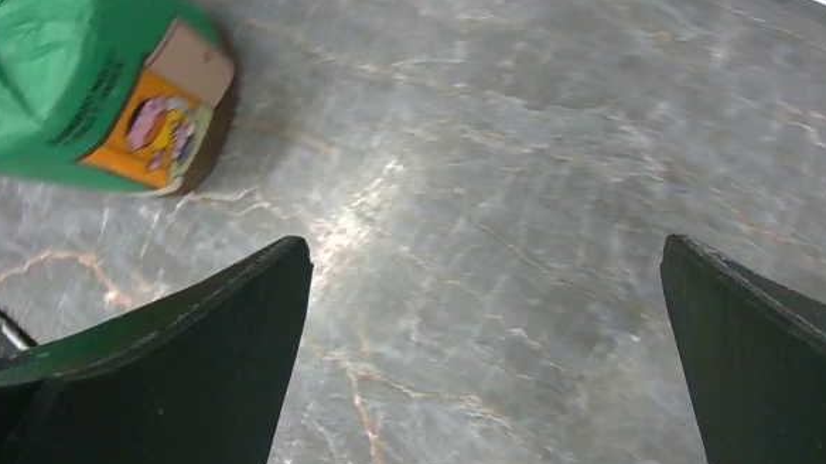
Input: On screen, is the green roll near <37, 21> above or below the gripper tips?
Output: above
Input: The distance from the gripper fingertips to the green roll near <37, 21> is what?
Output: approx. 18.9 centimetres
